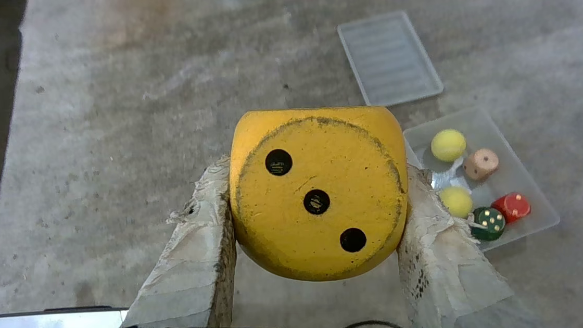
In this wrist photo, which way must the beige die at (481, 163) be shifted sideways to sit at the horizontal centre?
Left
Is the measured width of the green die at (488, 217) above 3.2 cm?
Yes
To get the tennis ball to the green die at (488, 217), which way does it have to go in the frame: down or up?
Down
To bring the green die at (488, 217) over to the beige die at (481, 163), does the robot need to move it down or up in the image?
Up
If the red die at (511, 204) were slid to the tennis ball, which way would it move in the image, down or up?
Up
